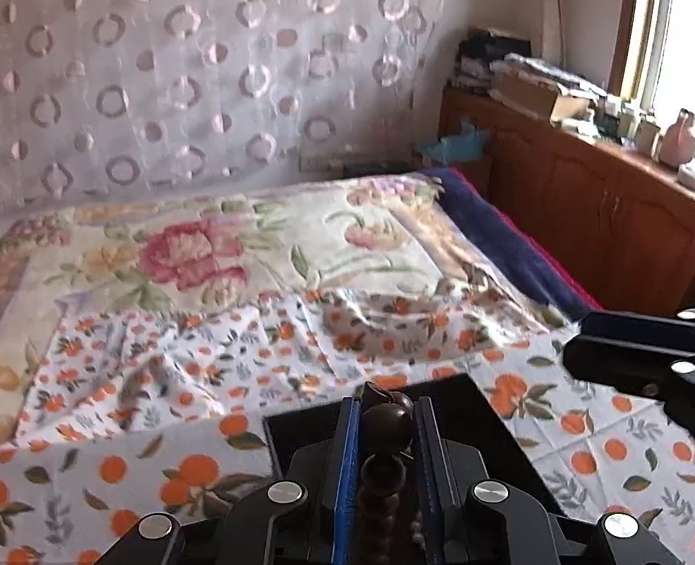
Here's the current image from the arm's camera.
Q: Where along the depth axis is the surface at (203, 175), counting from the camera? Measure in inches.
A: 73.3 in
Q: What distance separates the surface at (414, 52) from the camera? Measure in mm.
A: 1835 mm
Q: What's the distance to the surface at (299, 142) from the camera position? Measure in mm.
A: 1950 mm
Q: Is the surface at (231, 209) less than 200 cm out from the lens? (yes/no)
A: Yes
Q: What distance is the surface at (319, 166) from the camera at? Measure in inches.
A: 80.4 in
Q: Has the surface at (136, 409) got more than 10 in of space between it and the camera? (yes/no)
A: Yes
